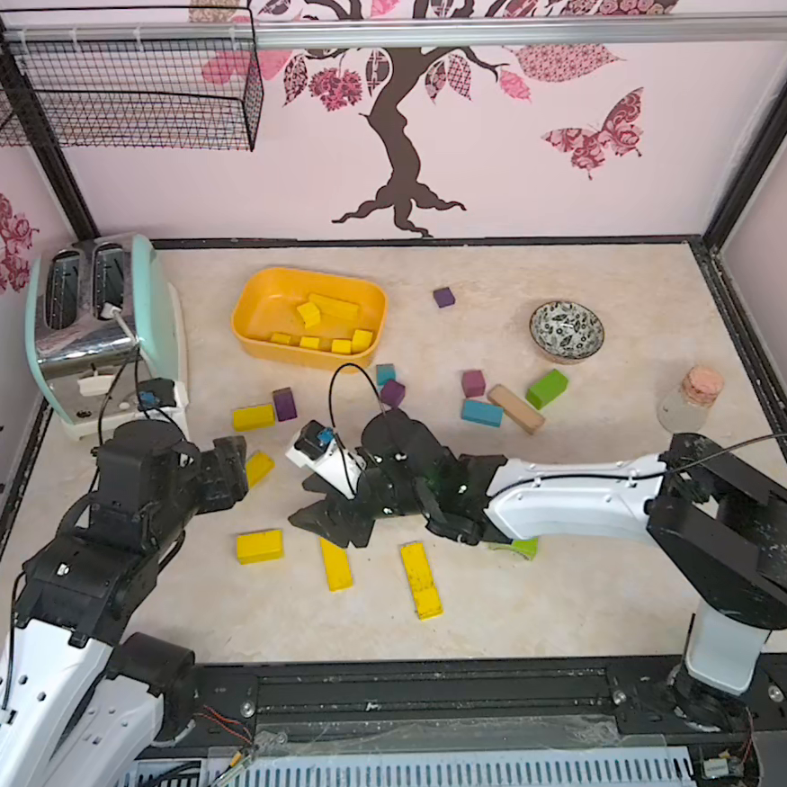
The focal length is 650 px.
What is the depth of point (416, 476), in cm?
67.0
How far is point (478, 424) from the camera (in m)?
0.996
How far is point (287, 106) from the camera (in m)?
1.066
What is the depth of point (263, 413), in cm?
100.0
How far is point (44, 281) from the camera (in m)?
0.920
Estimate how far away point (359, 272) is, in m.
1.204
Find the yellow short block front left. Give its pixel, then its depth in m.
(260, 547), 0.855 m
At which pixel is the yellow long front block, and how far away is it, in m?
(415, 554), 0.859 m
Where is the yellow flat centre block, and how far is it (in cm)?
(334, 311), 111.6 cm
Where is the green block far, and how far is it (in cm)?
(551, 388), 102.6 cm
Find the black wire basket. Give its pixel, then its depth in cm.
(112, 97), 123.6 cm
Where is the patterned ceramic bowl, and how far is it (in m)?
(562, 330), 1.089 m
